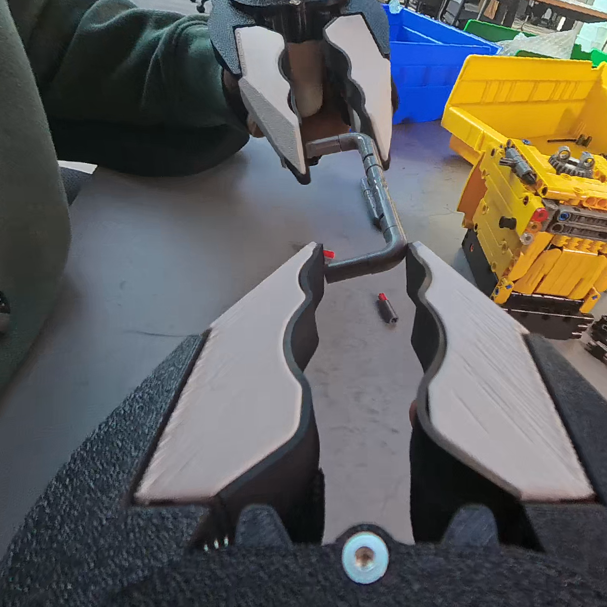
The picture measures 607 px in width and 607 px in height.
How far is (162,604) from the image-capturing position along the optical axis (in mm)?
52

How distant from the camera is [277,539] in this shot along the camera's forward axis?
5.9cm

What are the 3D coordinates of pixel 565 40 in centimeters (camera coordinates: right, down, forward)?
(38.5, -38.4, 53.4)

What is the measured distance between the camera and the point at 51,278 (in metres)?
0.258

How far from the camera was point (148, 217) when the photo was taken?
0.329 m

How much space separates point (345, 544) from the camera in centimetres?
5.5

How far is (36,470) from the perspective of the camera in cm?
19.3

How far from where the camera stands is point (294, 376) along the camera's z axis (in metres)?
0.084

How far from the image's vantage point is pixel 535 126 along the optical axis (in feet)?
1.756

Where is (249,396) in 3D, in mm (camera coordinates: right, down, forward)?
(-9, 17, 81)

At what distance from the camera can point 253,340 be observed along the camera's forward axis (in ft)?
0.312
